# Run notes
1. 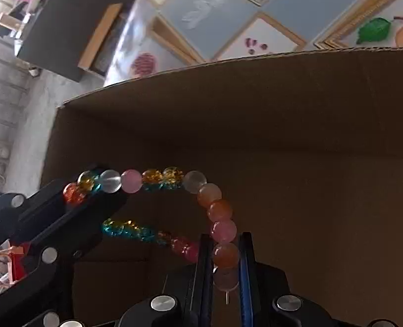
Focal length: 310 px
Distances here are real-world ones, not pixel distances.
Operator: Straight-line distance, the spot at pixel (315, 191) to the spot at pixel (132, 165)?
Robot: 0.156 metres
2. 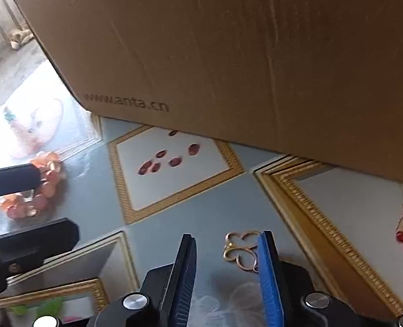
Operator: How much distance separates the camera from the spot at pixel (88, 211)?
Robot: 0.166 metres
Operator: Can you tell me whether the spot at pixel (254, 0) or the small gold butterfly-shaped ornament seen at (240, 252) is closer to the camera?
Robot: the spot at pixel (254, 0)
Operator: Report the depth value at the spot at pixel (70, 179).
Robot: 0.187 metres
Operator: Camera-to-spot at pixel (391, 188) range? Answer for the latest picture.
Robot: 0.125 metres
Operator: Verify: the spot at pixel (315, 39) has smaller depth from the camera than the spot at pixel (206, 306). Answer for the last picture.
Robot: yes
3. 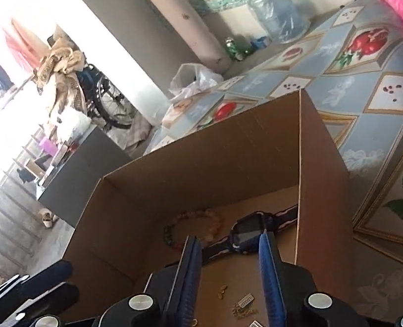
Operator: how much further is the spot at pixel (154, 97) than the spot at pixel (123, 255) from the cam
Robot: 1.637 metres
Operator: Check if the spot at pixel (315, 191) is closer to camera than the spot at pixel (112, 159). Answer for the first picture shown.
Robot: yes
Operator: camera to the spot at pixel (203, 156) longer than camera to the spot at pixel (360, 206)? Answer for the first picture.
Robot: yes
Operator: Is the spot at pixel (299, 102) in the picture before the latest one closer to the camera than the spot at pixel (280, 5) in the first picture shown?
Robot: yes
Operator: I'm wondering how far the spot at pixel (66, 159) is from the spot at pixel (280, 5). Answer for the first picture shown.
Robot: 0.238 metres
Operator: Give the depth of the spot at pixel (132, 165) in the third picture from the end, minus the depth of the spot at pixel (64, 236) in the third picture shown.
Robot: -1.678 metres
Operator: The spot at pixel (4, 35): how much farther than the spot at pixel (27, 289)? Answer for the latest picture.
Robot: 1.756 metres
